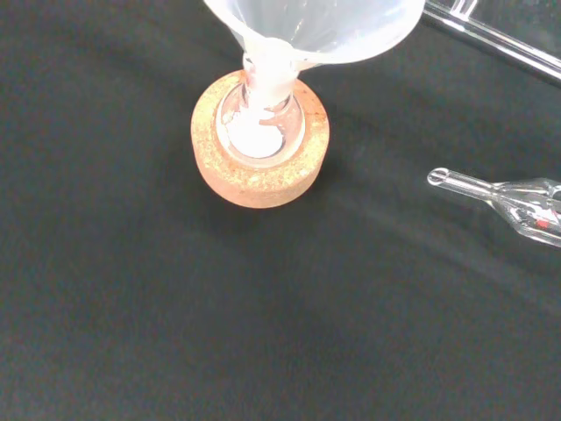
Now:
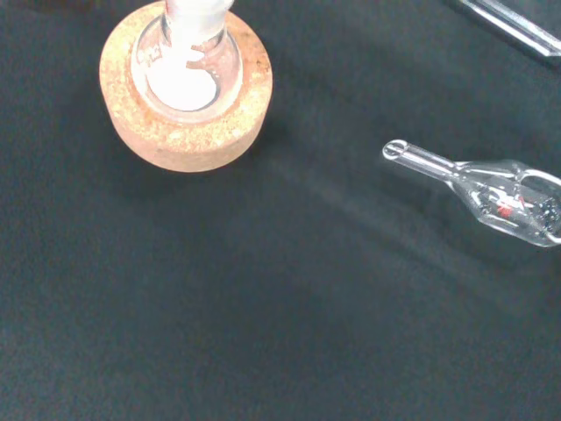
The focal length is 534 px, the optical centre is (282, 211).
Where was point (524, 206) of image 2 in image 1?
[557, 217]
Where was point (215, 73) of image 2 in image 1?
[281, 126]
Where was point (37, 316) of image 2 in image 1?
[152, 333]
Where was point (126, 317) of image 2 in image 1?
[222, 331]
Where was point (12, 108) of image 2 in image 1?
[120, 167]
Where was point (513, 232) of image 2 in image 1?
[551, 242]
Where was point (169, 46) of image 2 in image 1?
[247, 108]
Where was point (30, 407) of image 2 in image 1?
[151, 409]
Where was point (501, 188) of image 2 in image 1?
[536, 203]
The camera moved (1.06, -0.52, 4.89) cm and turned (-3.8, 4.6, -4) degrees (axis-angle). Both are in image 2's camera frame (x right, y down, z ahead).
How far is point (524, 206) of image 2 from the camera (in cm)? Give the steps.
Same point in image 1: (557, 217)
Lens distortion: small
Without the rotation = (557, 217) rotated by (3.8, -4.6, 4) degrees = (505, 199)
Disparity in x = 505 - 524 = -19 px
Pixels from centre = 505 - 282 = 223 px
Depth = (focal length * move right - pixels from centre * move ahead) / disparity = (534 * 1.06 - 223 * 4.89) / (-19) = (566.04 - 1090.47) / (-19) = -524.43 / (-19) = 27.6 cm
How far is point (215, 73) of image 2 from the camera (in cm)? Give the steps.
Same point in image 1: (281, 126)
Lens distortion: small
Without the rotation = (281, 126) rotated by (3.8, -4.6, 4) degrees = (245, 88)
Disparity in x = 245 - 215 = 30 px
Pixels from centre = 245 - 282 = -37 px
Depth = (focal length * move right - pixels from centre * move ahead) / disparity = (534 * 1.06 - (-37) * 4.89) / 30 = (566.04 - (-180.93)) / 30 = 746.97 / 30 = 24.9 cm
